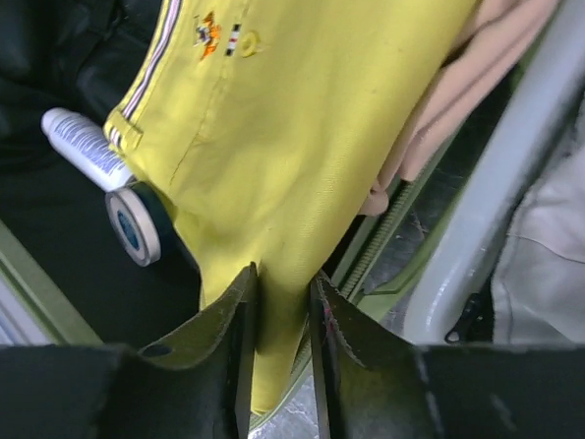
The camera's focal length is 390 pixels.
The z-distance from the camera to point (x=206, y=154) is 23.8cm.
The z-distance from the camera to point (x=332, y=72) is 13.9cm.
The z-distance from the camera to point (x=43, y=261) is 29.4cm.
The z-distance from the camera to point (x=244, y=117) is 21.6cm.
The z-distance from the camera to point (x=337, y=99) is 13.1cm.
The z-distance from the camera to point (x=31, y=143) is 39.1cm.
